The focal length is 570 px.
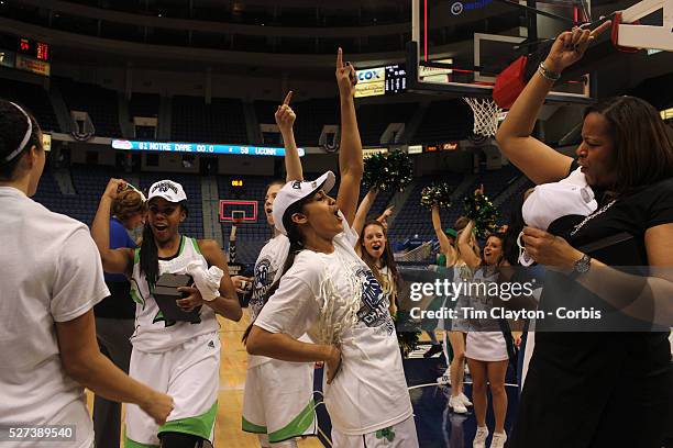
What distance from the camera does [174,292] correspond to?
2.83 metres

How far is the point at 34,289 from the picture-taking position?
1381 millimetres

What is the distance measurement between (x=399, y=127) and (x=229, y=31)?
8713mm

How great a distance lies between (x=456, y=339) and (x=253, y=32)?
893 inches

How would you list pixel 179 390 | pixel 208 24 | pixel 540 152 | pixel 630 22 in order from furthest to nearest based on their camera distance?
pixel 208 24 → pixel 630 22 → pixel 179 390 → pixel 540 152

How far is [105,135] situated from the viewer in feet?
79.4

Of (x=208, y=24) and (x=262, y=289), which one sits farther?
(x=208, y=24)

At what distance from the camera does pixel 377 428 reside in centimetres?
209

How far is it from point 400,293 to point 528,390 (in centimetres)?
263

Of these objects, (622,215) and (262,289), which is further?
(262,289)

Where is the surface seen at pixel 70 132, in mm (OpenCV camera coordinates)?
(-10775, -3725, 23266)

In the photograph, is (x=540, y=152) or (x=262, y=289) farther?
(x=262, y=289)

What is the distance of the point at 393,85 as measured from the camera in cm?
2327

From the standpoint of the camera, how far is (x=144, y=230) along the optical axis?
10.1 feet

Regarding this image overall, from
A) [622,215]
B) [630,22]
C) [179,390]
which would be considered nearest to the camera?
[622,215]

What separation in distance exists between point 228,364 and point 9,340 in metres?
6.72

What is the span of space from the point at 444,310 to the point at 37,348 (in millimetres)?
1490

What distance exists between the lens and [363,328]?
2186 millimetres

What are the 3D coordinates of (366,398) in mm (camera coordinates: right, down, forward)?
(111, 642, 2111)

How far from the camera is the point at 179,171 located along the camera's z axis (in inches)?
1041

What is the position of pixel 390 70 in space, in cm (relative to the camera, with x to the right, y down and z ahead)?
(223, -629, 2353)

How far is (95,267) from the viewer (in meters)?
1.46

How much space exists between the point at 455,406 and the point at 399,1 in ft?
70.4
